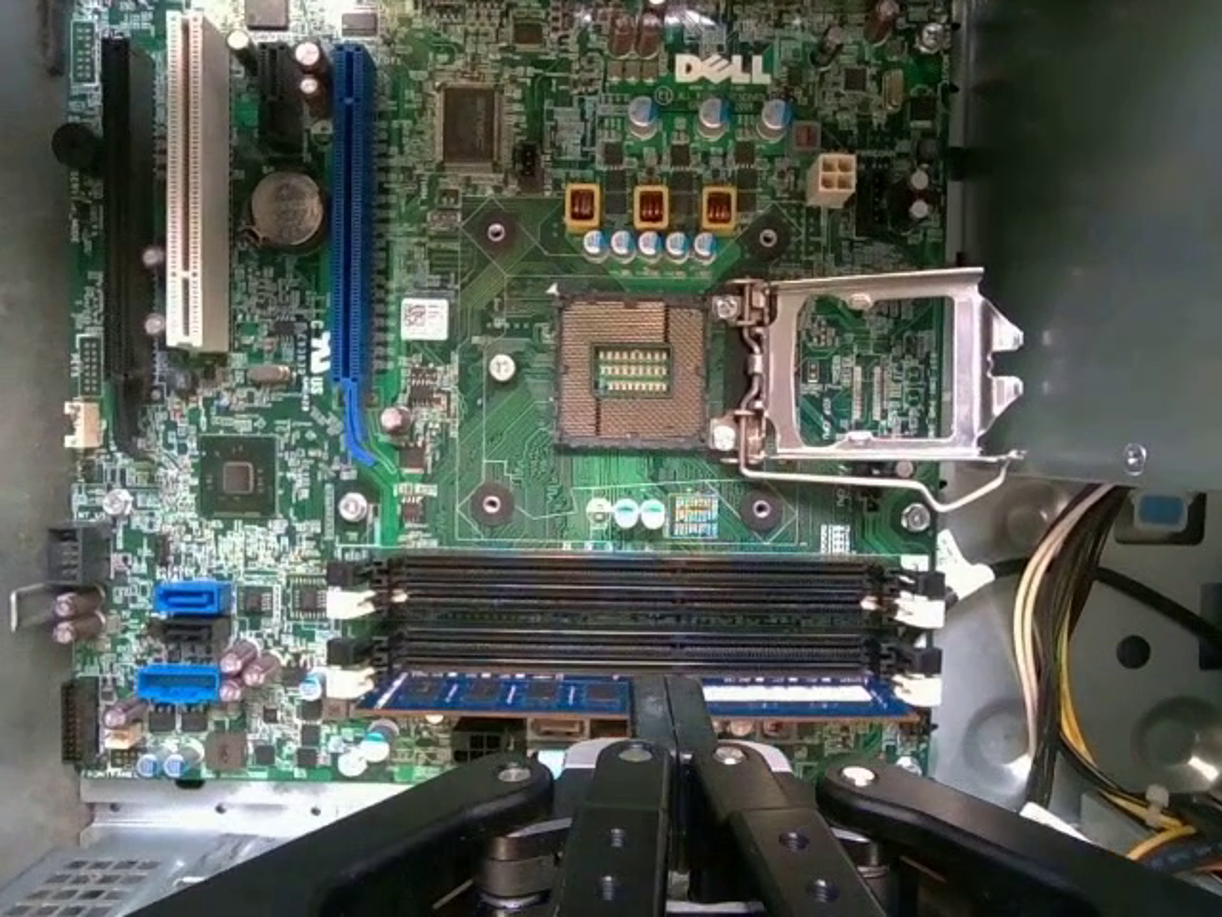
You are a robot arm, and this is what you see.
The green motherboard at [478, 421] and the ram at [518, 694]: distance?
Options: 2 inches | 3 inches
3 inches
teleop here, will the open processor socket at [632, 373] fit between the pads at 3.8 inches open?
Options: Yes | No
Yes
